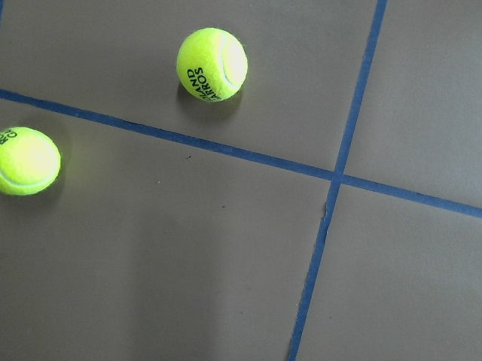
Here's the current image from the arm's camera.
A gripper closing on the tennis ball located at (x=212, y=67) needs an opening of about 2.6 inches.
